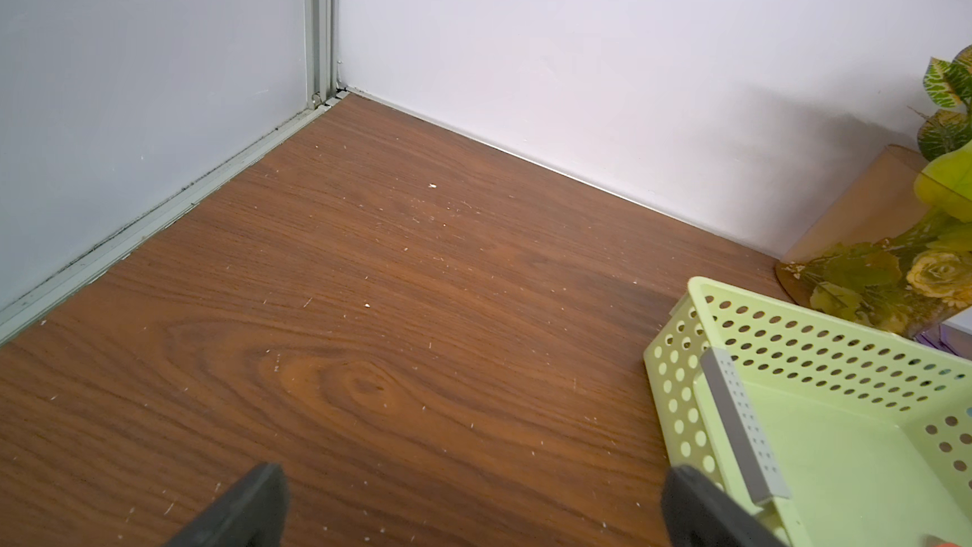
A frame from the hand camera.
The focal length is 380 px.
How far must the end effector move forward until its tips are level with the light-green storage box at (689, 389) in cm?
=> 12.5cm
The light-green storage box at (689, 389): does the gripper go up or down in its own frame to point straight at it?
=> down
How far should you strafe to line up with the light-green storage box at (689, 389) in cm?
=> 14.1cm to the right
